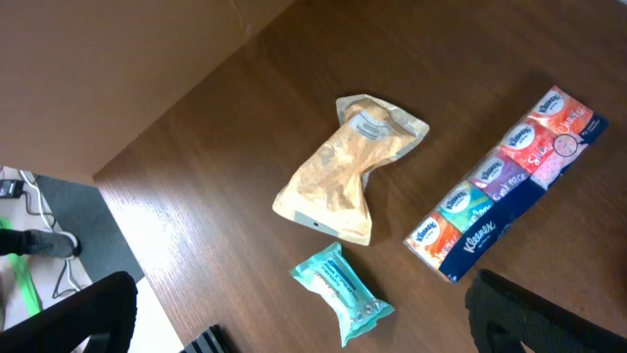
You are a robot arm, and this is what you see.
After a vertical cut through the gripper's center, which piece, left or right, should I keep to hold on to the tissue pack at (519, 170)?
Answer:
Right.
Which way, right or left, would I slide the gripper in a photo edit to move it away from the tissue pack at (519, 170)?
Answer:
Left.
Plotting raw top-origin pixel (x, y) centers on a standard y-up chart, which point sits nearer the chart's top, the teal packet at (323, 274) or the tissue pack at (519, 170)?
Answer:
The teal packet.
